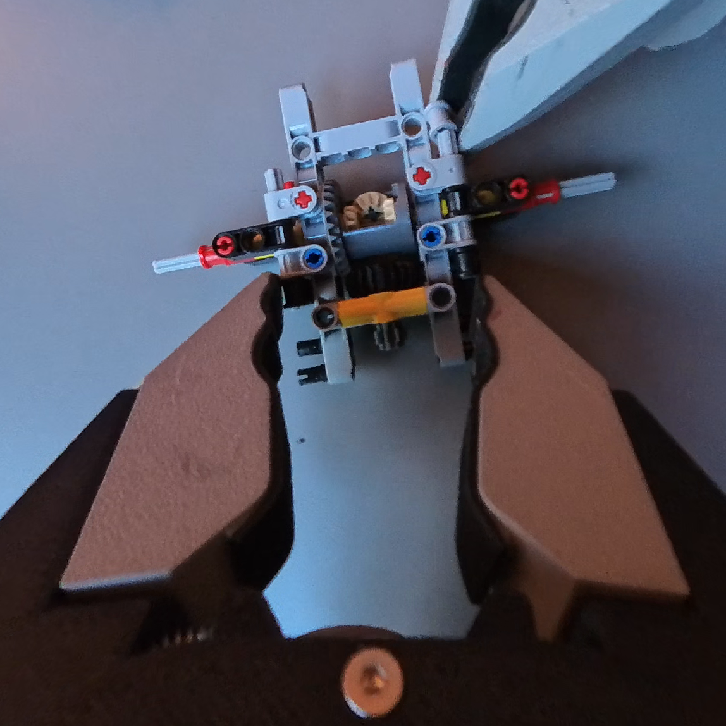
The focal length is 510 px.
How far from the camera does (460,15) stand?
0.385 feet

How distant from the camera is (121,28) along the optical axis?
0.179 meters

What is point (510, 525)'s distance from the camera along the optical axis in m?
0.070

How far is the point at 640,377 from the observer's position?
0.144m

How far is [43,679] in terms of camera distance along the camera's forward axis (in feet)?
0.188

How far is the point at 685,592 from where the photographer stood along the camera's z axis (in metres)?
0.062

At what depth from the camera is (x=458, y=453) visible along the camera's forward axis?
0.499 feet

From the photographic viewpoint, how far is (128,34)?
0.178 meters

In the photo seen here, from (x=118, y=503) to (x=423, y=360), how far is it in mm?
99

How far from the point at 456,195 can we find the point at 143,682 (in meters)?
0.119

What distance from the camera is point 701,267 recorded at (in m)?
0.142

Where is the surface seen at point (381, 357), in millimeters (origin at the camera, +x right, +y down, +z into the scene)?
(6, -3, 157)

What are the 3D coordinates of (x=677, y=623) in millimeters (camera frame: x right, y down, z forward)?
(36, 29, 60)

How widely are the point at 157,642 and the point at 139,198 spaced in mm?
152

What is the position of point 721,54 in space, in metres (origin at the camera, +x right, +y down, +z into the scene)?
(0.109, -0.094, 0.143)
